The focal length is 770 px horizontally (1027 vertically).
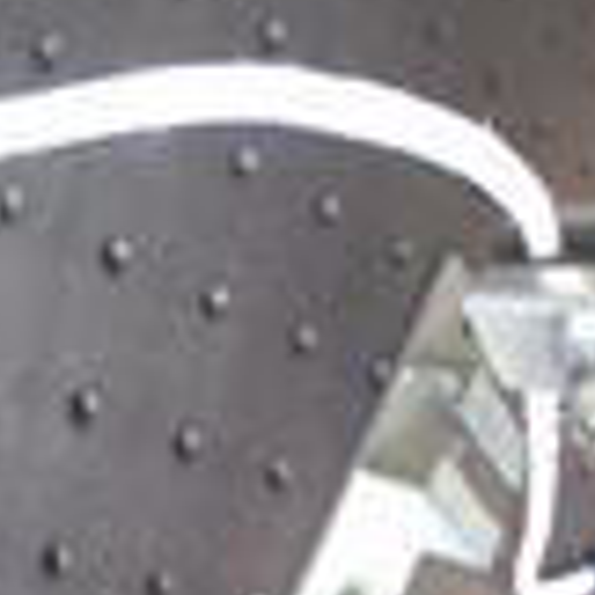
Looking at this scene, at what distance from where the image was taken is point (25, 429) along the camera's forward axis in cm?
14.6

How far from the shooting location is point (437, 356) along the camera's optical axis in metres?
0.188

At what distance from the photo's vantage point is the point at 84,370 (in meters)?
0.153

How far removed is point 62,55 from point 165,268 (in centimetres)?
4.0

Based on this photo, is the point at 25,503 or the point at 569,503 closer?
the point at 25,503

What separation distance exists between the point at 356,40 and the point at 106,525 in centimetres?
10.7

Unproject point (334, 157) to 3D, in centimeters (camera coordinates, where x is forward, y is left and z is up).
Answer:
(18.8, -0.9, 2.6)

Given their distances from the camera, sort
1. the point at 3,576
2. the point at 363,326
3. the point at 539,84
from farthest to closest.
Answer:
1. the point at 539,84
2. the point at 363,326
3. the point at 3,576

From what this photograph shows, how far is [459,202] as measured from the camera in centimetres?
21.2

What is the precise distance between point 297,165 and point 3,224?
7.0 cm

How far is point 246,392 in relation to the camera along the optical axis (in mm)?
174

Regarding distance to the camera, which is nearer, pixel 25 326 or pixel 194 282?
pixel 25 326

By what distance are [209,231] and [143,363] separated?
26 mm

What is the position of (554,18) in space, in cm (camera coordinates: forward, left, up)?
(23.8, -8.4, 6.9)

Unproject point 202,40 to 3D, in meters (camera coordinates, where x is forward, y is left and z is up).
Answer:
(0.167, 0.021, 0.043)

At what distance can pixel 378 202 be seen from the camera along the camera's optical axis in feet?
0.641

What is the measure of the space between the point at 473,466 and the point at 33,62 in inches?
5.68

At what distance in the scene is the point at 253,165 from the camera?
0.174 meters

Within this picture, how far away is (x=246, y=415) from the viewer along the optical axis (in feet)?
0.571

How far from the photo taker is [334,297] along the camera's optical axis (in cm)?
18.8

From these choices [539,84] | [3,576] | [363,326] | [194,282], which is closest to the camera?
[3,576]

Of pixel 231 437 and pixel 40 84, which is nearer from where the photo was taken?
pixel 40 84

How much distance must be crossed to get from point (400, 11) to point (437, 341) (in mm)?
67
